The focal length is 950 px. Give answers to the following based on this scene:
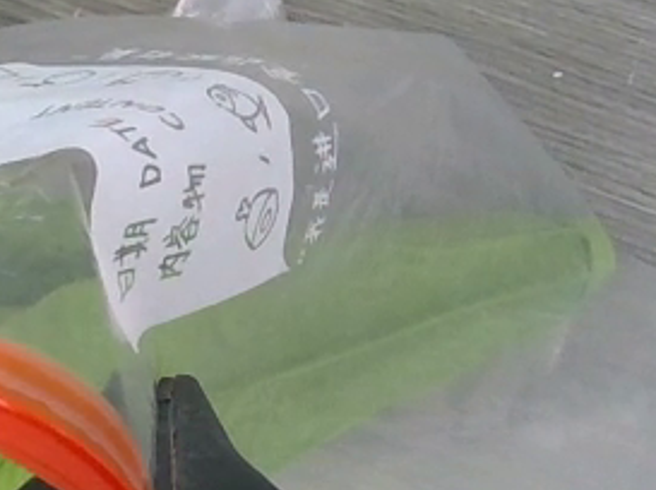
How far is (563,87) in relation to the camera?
32.7cm

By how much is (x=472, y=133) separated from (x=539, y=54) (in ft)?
0.112

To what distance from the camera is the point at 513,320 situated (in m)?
0.325

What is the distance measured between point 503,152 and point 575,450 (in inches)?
3.97

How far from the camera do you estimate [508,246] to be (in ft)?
1.053

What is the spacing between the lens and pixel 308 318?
295 mm

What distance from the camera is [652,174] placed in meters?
0.326

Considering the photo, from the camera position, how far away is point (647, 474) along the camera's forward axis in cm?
32.3

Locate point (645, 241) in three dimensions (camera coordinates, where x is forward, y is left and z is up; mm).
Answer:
(325, -101, 1)

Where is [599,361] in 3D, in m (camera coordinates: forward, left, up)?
(0.325, -0.087, -0.038)

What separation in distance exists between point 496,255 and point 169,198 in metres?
0.134

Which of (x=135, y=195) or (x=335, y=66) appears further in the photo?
(x=335, y=66)

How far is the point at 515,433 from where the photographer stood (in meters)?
0.327

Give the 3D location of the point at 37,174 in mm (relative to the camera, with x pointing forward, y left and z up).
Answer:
(201, 64, 16)

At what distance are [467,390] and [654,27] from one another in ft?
0.434

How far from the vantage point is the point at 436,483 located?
326mm

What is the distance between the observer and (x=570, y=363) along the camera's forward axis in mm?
327

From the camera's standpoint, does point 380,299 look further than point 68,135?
Yes

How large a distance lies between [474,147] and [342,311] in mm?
72

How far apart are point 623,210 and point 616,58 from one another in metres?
0.049

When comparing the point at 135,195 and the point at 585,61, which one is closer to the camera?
the point at 135,195
